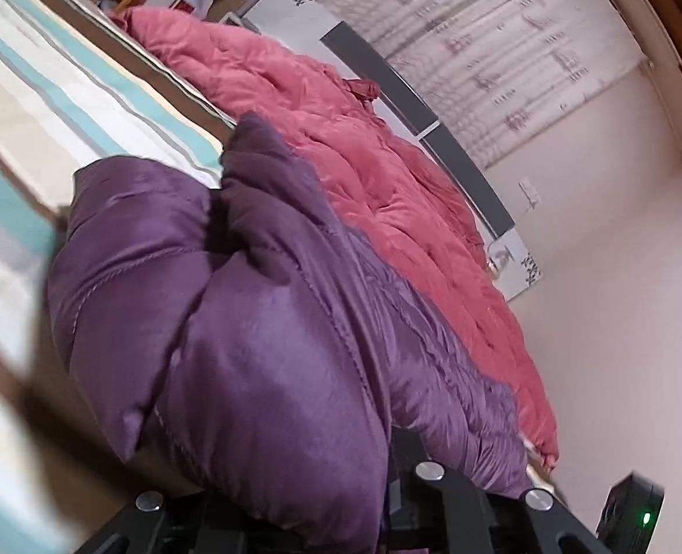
Where in the image do you see a patterned curtain, and how far from the camera (in metres)?

<503, 43>, 1.80 metres

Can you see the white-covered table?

No.

